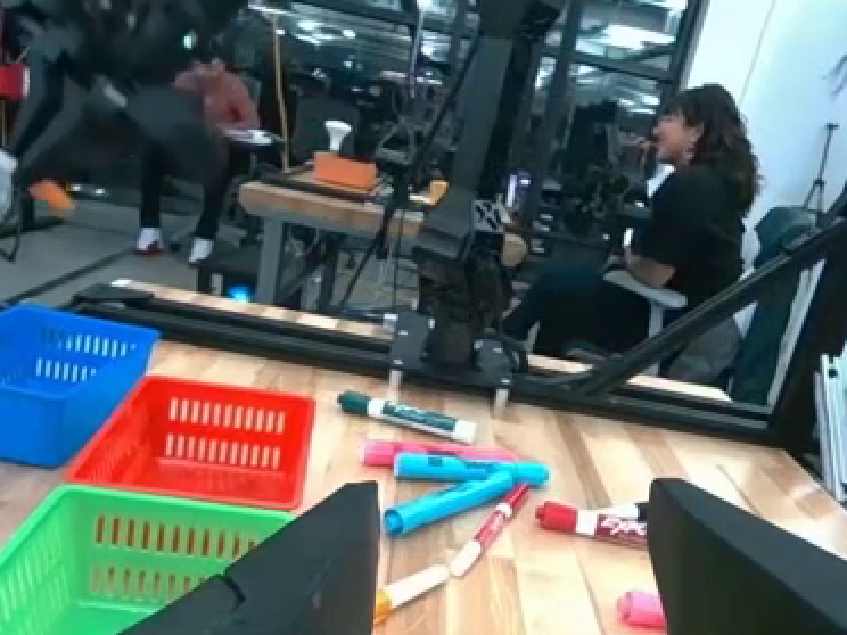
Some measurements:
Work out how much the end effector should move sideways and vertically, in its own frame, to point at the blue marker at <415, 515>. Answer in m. left by 0.035, down by 0.181
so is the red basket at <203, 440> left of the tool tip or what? Yes.
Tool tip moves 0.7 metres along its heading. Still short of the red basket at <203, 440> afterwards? No.
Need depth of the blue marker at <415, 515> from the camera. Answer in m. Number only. 0.471
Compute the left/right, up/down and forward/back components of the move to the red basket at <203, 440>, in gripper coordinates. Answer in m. left by 0.181, down by 0.148, forward by 0.362
